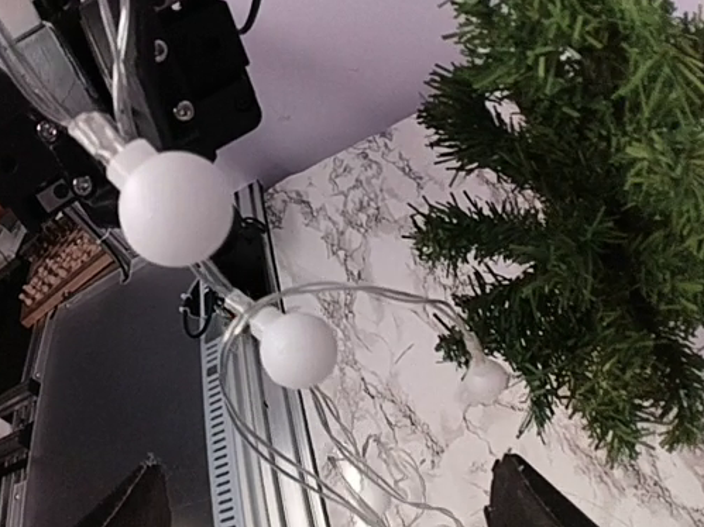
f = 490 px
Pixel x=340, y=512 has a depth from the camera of 41.5 centimeters.
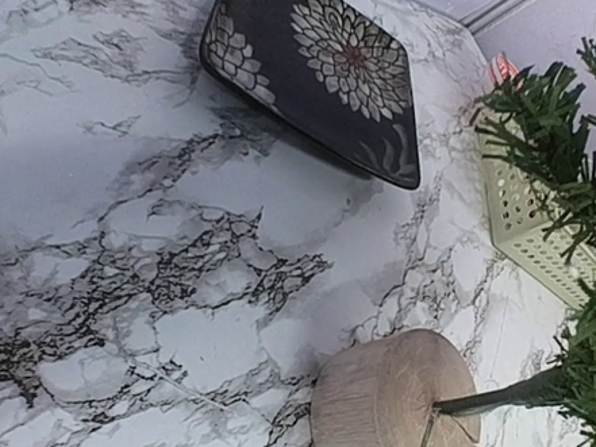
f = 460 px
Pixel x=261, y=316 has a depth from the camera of 24.1 centimeters.
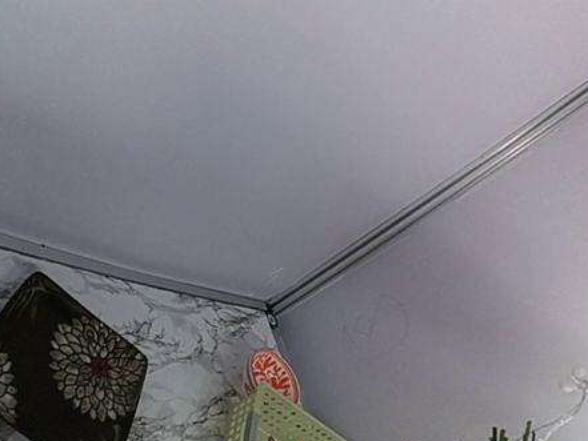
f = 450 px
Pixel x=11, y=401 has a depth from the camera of 37.5 centimeters.
